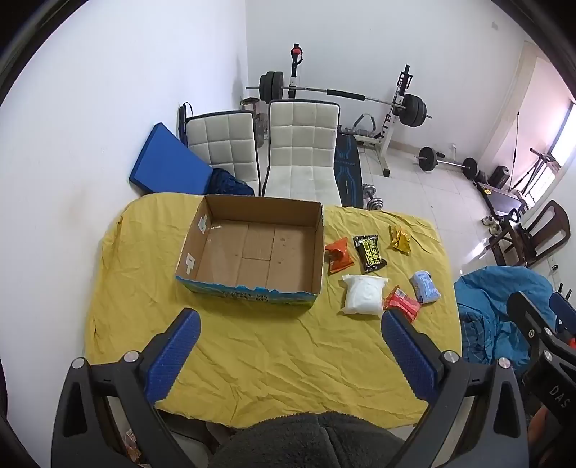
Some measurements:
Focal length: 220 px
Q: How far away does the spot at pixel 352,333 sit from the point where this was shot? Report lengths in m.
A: Around 0.516 m.
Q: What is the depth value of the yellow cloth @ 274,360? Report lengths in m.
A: Around 0.478 m.
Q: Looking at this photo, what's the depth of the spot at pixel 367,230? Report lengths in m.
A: Around 0.686 m.
